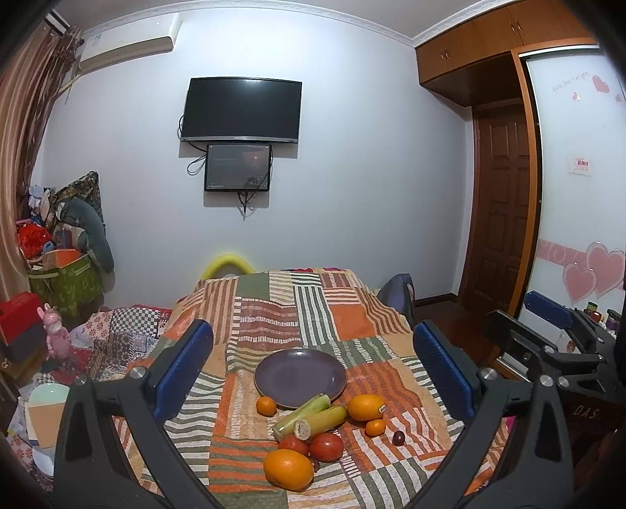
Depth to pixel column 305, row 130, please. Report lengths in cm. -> The camera is separated from pixel column 305, row 130 by 142.3 cm.
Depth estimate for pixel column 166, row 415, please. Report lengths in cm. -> The camera is separated from pixel column 166, row 415 by 6.1 cm.
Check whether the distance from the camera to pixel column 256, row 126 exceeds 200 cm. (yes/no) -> No.
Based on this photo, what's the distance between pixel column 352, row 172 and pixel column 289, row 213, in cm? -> distance from pixel column 352, row 172 to pixel column 289, row 213 is roughly 52.4 cm
